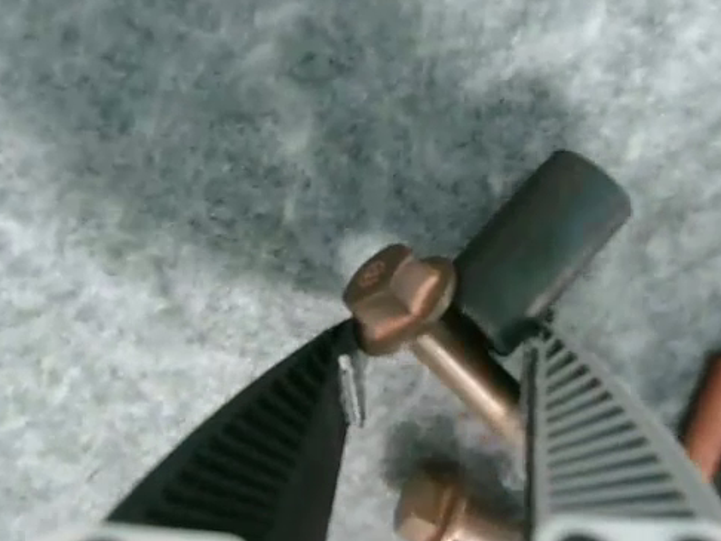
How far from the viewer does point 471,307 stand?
10.9 cm

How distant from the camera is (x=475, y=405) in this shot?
115mm

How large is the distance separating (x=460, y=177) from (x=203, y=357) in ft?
0.191

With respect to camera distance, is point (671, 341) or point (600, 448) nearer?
point (600, 448)

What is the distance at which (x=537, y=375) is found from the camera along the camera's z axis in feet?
0.337

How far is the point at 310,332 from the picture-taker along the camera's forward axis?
0.128m

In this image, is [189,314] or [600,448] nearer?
[600,448]

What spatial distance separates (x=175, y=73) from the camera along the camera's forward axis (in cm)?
11.1

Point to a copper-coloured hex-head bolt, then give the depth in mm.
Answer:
(399,298), 102 mm

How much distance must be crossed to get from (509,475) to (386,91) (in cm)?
8.4

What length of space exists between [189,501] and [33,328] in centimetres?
5.3

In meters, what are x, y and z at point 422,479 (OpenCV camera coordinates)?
(0.012, 0.041, 0.134)

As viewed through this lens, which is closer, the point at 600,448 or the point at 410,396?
the point at 600,448

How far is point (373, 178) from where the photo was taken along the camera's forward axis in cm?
12.1

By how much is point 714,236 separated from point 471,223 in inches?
2.03

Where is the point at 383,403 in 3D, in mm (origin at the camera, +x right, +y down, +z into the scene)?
(5, 26, 134)

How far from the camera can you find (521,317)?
11.1cm

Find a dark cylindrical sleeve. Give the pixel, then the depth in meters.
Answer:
(543,242), 0.113 meters

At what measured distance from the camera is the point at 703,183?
0.425 ft
